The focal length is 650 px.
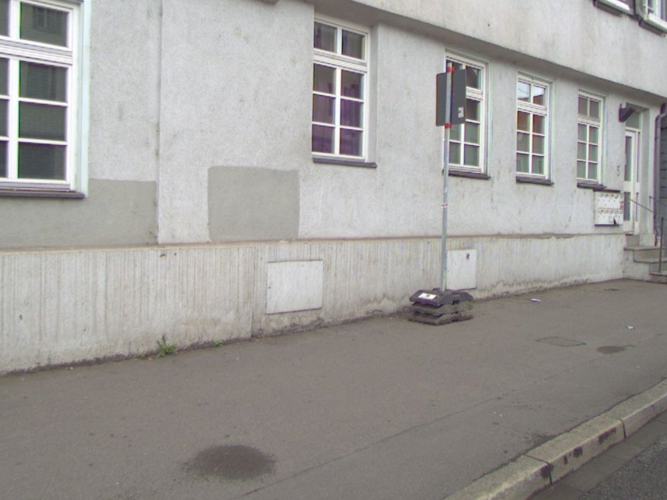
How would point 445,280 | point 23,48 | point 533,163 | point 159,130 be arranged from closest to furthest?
1. point 23,48
2. point 159,130
3. point 445,280
4. point 533,163

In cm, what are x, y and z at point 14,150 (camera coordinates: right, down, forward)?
(-259, -77, 502)

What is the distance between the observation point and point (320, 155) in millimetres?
7526

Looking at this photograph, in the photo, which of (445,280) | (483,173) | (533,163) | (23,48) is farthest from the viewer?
(533,163)

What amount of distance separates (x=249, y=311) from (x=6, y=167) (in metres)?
2.68

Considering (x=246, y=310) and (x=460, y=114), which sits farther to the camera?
(x=460, y=114)

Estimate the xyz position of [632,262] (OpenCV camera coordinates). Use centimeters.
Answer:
(570, 21, 1332)

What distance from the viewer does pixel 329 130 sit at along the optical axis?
7.97 m

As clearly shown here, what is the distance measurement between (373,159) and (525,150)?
12.5ft

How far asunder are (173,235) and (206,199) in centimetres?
50

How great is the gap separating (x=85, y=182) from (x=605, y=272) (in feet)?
33.5

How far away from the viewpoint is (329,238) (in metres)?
7.35

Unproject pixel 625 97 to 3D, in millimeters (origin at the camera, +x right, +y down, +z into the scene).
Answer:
(5582, -2851, 13150)

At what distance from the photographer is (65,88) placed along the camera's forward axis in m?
5.27

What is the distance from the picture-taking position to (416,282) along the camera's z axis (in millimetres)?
8570

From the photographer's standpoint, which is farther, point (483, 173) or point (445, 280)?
point (483, 173)

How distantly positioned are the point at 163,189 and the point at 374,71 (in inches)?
133

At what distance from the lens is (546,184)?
36.5 ft

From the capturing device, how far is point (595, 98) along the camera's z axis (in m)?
12.5

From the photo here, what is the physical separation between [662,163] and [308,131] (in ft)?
33.0

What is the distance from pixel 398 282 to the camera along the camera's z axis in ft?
27.2

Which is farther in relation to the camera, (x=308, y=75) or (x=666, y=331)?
(x=666, y=331)

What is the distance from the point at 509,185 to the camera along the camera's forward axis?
10.3 meters
